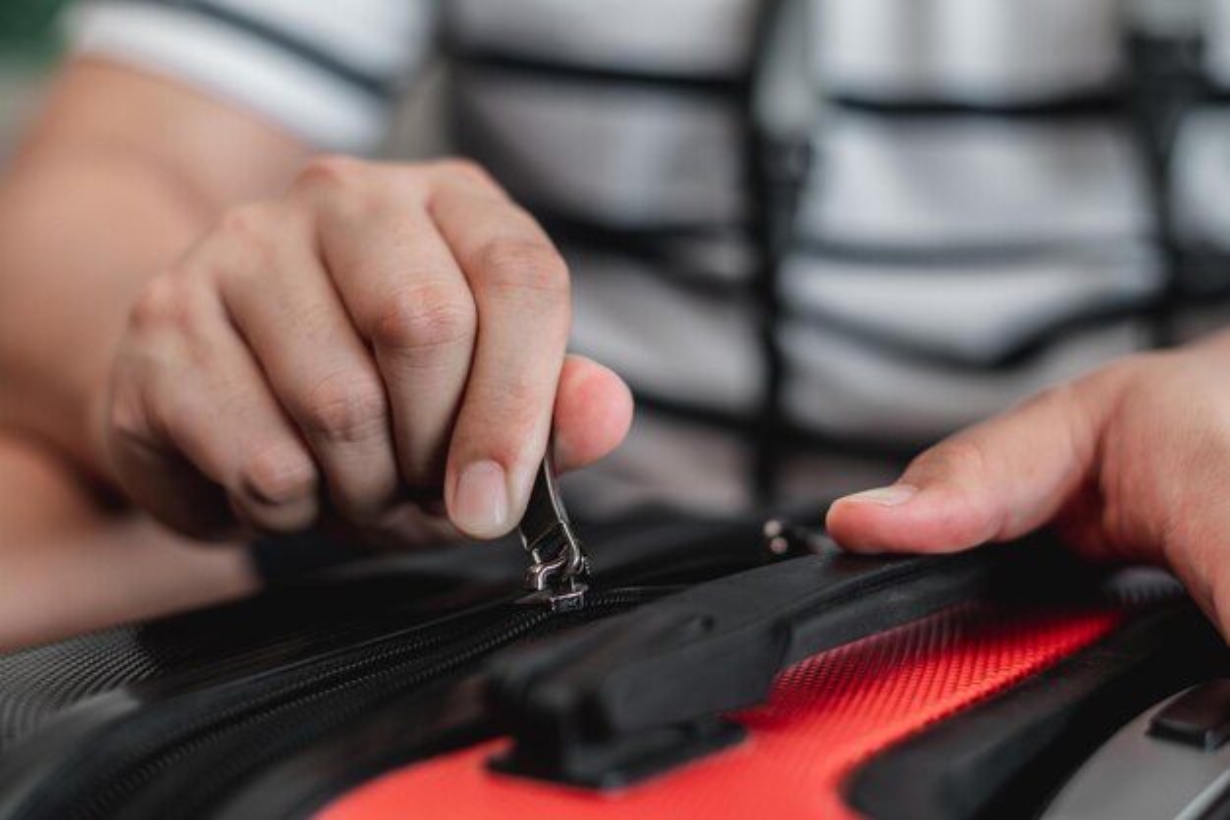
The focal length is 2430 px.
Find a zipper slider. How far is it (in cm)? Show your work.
Location: (553, 547)
Endpoints: (547, 449), (560, 610)
Apparent span = √((560 − 547)² + (610 − 449)²) = 162 px
True span ≈ 2.8 cm
Distance = focal length × true span / apparent span = 2430 × 2.8 / 162 = 42.0 cm
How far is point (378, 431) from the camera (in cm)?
44.9
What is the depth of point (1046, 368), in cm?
62.6
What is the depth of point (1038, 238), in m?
0.632
